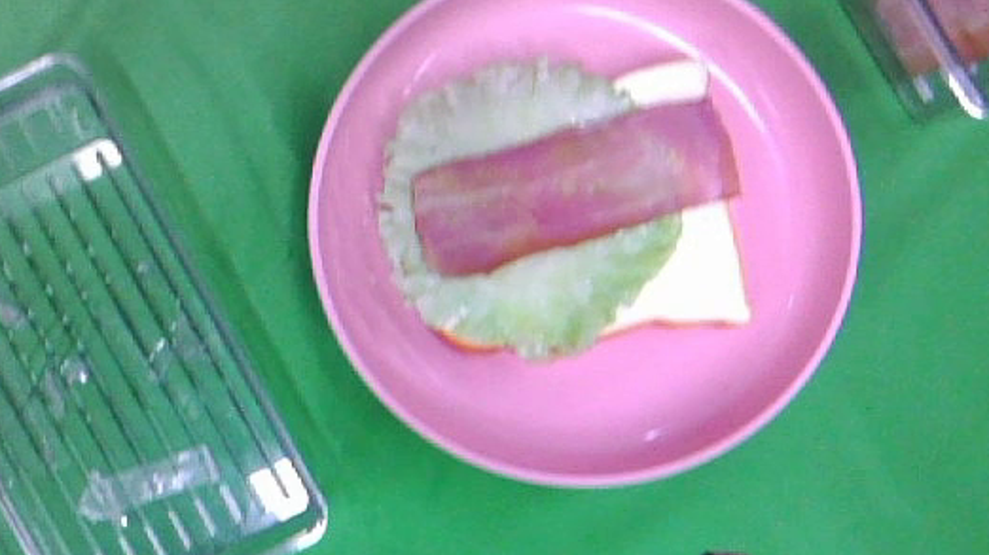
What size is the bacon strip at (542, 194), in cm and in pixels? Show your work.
Actual span ≈ 12.5 cm
Edges: (418, 230), (728, 142)
Span in the image = √((728 - 418)² + (230 - 142)²) = 322 px
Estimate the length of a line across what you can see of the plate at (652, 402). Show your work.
Actual span ≈ 21.1 cm
Edges: (309, 226), (861, 226)
Span in the image = 861 - 309 = 552 px
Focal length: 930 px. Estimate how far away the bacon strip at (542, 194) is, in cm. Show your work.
Depth = focal length × actual span / span in the image = 930 × 12.5 / 322 = 36.1 cm
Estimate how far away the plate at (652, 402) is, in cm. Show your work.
Depth = focal length × actual span / span in the image = 930 × 21.1 / 552 = 35.5 cm
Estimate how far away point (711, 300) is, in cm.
36.7
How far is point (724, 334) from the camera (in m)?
0.384
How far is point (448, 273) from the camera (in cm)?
35.7
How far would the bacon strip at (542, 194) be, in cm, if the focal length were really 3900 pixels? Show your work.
Depth = focal length × actual span / span in the image = 3900 × 12.5 / 322 = 151.4 cm
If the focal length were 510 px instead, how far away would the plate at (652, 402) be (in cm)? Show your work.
Depth = focal length × actual span / span in the image = 510 × 21.1 / 552 = 19.5 cm
